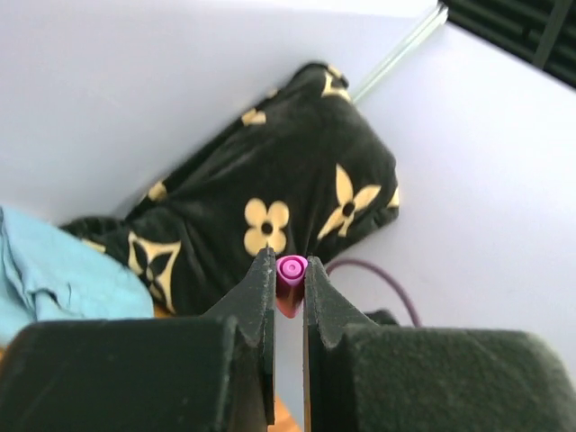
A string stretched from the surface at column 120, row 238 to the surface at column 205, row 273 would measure 16.9 cm.
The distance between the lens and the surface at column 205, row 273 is 62.4 cm.
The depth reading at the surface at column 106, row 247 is 61.0 cm.
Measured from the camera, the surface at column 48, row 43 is 43.1 cm away.
